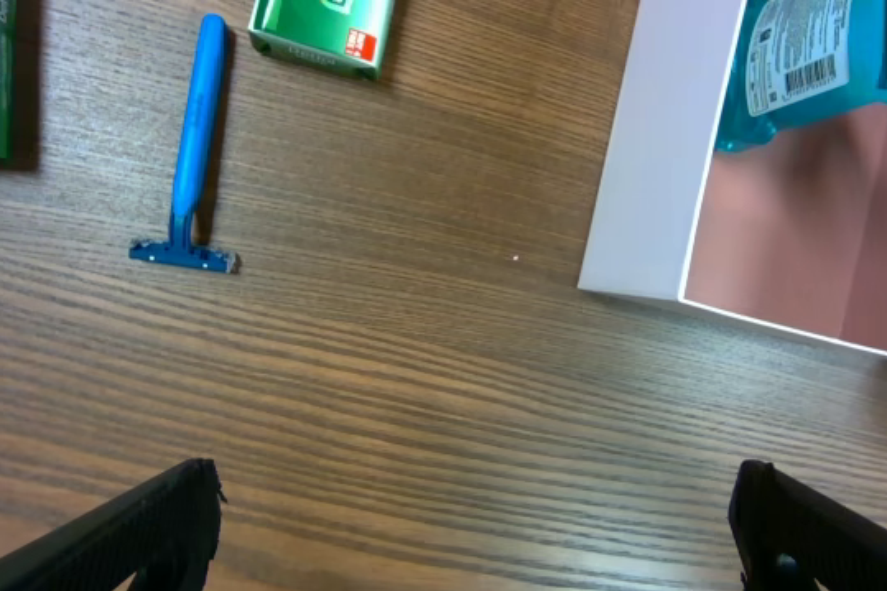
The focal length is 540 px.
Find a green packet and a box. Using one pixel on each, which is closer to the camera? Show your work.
Green packet: pixel (329, 33), depth ≈ 23.2 cm
Box: pixel (823, 236), depth ≈ 33.3 cm
Depths: 23.2 < 33.3
Closer: green packet
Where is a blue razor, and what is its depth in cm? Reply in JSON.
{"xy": [175, 252], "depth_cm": 23.8}
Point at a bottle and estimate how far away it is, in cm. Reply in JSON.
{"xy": [833, 56], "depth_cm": 22.1}
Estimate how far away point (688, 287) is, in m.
0.312
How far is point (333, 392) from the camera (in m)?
0.268
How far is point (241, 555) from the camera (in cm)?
26.2
